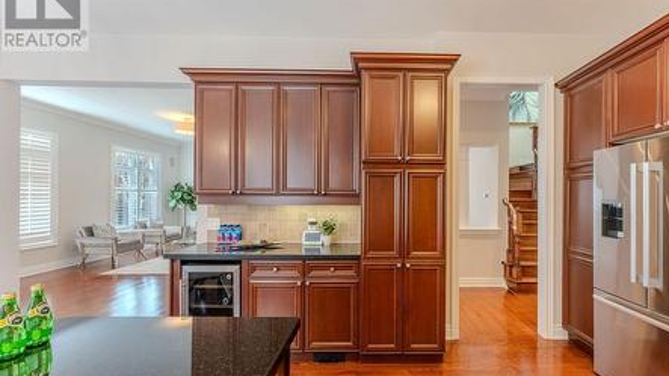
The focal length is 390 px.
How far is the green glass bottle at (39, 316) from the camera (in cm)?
124.7
